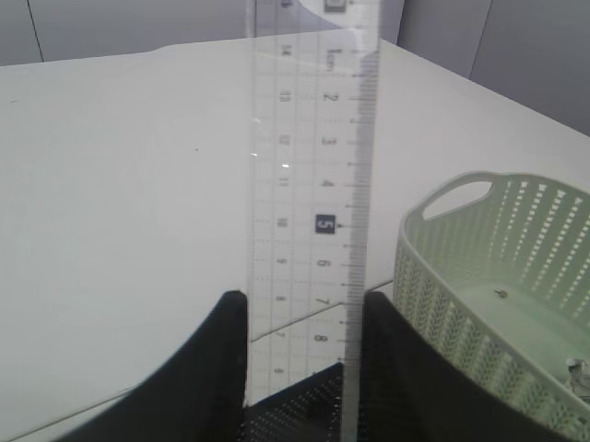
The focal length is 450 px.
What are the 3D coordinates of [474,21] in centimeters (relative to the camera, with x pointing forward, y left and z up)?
(97.8, -38.3, 39.4)

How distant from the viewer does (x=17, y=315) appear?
305mm

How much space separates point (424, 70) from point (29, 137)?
0.591m

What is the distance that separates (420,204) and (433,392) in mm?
213

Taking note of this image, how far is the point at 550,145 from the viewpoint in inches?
22.41

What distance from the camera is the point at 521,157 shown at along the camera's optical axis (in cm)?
53.7

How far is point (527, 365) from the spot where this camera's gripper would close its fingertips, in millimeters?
123

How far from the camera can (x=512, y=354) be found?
0.644 ft

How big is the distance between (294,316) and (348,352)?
16 mm

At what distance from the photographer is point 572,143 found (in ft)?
1.898

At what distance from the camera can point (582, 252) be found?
0.316 metres

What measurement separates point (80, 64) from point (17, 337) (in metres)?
0.498

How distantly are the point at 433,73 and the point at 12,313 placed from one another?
0.679 meters

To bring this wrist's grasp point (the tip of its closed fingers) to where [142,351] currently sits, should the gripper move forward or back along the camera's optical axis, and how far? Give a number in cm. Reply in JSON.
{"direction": "forward", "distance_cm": 16.9}

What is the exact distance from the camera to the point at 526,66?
2.870ft

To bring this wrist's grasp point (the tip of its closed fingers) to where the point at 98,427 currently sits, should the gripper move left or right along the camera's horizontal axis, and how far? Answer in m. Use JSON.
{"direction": "left", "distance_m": 0.030}

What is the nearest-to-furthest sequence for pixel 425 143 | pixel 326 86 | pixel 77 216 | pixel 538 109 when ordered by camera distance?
pixel 326 86 < pixel 77 216 < pixel 425 143 < pixel 538 109

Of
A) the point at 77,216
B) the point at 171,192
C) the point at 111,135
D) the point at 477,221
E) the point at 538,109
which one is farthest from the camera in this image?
the point at 538,109

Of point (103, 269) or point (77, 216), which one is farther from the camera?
point (77, 216)

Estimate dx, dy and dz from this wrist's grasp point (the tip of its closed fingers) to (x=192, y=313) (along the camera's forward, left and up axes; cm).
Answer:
(19.6, 7.4, -4.3)

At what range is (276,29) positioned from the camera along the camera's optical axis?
0.326 feet

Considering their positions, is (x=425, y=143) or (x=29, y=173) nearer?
(x=29, y=173)

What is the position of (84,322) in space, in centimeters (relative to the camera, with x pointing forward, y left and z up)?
(30.4, 14.0, -7.8)

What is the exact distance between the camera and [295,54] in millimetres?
101

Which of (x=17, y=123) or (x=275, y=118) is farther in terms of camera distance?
(x=17, y=123)

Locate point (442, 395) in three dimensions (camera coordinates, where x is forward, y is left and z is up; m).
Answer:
(0.073, -0.023, -0.030)
